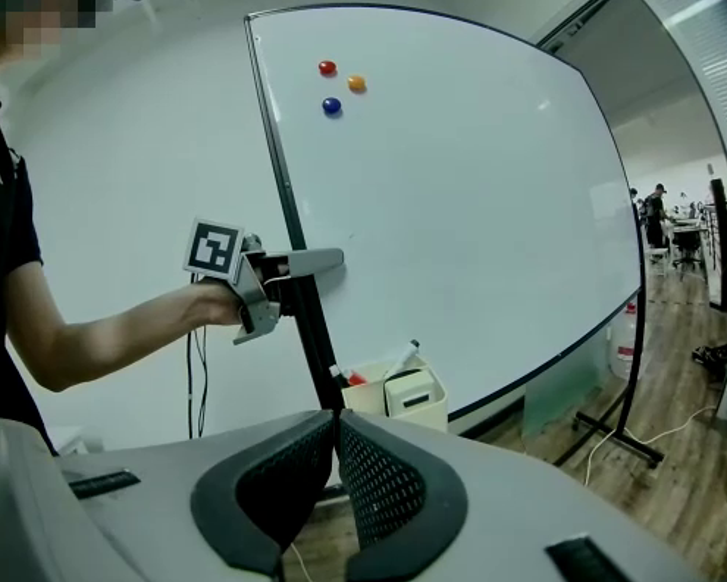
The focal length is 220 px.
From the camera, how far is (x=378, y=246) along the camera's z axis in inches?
12.20

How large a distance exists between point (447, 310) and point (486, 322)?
3.19 inches

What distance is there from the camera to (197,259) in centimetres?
20.1

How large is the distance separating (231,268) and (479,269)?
351 mm

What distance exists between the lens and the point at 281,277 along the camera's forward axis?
0.825 feet

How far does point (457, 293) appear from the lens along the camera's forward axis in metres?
0.33

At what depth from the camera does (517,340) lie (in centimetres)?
36.1

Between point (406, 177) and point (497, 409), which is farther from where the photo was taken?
point (497, 409)

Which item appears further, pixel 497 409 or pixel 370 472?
pixel 497 409

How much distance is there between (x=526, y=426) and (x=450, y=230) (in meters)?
1.26

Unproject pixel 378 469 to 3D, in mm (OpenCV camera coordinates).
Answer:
(7, 68, 71)

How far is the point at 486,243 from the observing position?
13.43 inches

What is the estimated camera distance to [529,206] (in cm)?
35.3

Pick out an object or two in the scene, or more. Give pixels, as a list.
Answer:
- board (483, 202)

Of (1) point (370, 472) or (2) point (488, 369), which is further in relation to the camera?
(2) point (488, 369)

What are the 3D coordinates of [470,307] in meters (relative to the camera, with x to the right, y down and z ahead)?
(0.171, 0.026, 0.339)

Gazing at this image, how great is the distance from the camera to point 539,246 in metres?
0.36

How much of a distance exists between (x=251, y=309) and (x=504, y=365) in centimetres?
41.8
